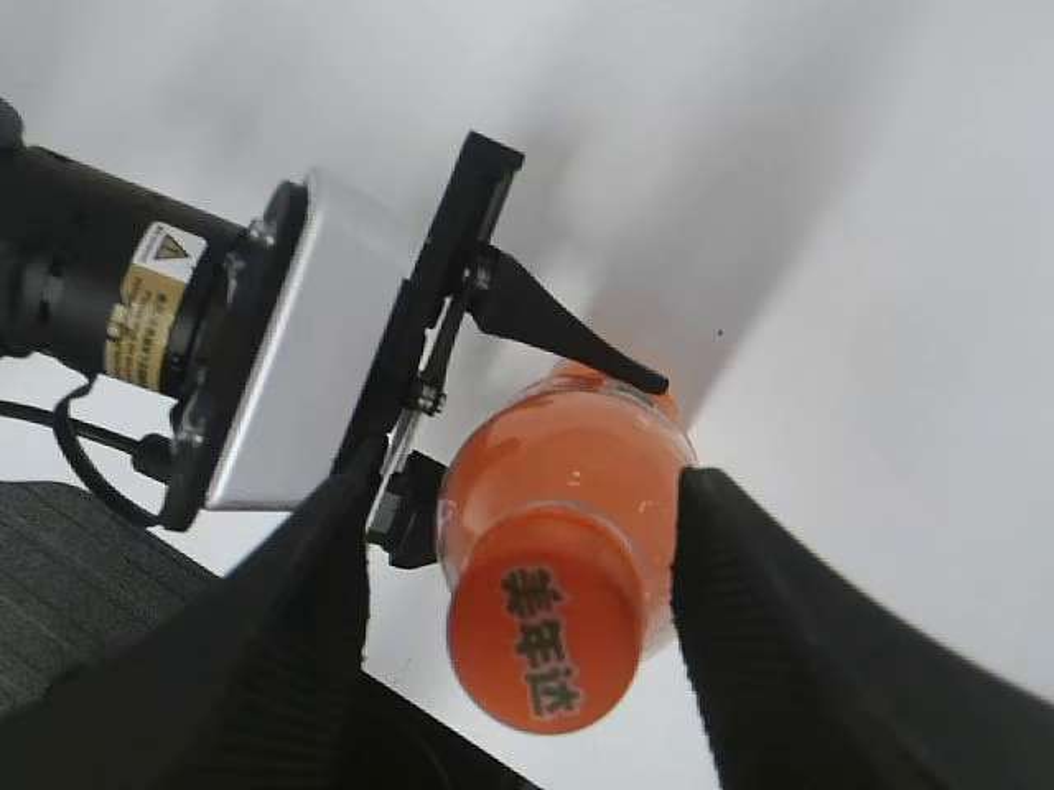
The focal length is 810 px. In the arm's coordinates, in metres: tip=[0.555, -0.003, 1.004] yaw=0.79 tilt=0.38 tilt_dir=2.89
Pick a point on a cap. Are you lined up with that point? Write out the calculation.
Cap: at (542, 637)
Where the gripper would land: (527, 525)
Gap right in the picture ≈ 0.003 m
Gap up in the picture ≈ -0.016 m
Picture right, in the arm's axes = (cos(yaw), sin(yaw)) = (cos(0.79), sin(0.79)) = (0.704, 0.710)
Picture up, in the arm's axes = (-sin(yaw), cos(yaw)) = (-0.710, 0.704)
Move = gap right * picture right + gap up * picture up = 0.003 * (0.704, 0.710) + (-0.016) * (-0.710, 0.704) = (0.013, -0.009) m
New position = tip + move = (0.555, -0.003) + (0.013, -0.009) = (0.568, -0.012) m
Length of the move = sqrt(0.013^2 + (-0.009)^2) = 0.016 m
Lined up (within 0.02 m)? 0.016 < 0.02, so yes
